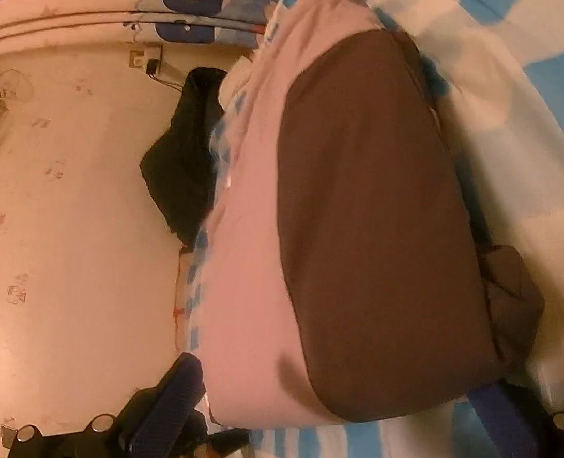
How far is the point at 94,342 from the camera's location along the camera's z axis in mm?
885

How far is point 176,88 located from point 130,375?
1.099 meters

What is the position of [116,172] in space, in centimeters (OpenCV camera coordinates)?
(-69.1, -24.5, 117.7)

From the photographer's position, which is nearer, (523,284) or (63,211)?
(523,284)

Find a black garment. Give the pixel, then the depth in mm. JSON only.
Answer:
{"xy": [185, 164], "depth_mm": 1001}

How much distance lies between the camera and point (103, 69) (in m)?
1.116

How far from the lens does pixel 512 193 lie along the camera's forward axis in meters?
0.102

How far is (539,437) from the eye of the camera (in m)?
0.047

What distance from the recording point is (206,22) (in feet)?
2.763

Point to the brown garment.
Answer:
(371, 231)

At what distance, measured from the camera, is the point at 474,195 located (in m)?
0.124

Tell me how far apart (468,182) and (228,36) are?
0.999 m

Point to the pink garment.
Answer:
[247, 252]

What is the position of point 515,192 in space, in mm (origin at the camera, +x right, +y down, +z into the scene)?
(91, -18, 101)

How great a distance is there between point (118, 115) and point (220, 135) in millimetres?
796

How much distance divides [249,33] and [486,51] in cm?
95.2

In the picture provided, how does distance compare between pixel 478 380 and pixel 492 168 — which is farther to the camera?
pixel 492 168

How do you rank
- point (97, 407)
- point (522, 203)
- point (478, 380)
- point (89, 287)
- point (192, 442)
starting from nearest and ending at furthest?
point (478, 380) < point (522, 203) < point (192, 442) < point (97, 407) < point (89, 287)

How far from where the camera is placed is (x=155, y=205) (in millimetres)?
1158

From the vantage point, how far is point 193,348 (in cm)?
74.5
